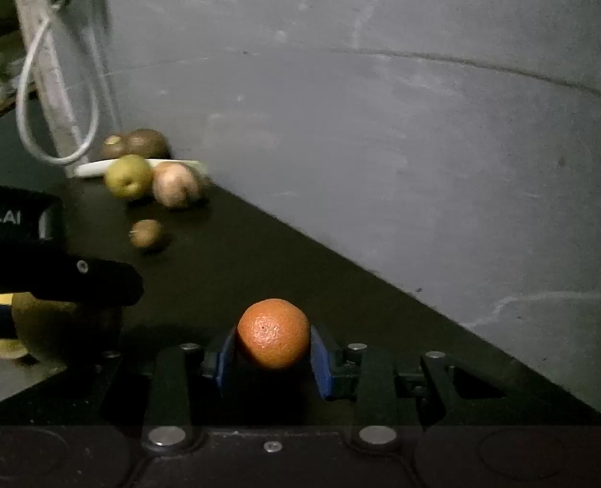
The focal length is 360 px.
### At which pixel can you see a small orange, and how far away, in centimetres?
(274, 338), 12 centimeters

### What's the distance from my viewpoint to the spot at (27, 9) (centimetres)? Roughly is fine. Number only.
48

### Let me know whether the spot at (34, 172) is farther from the camera than 41 centimeters. Answer yes or no.
yes

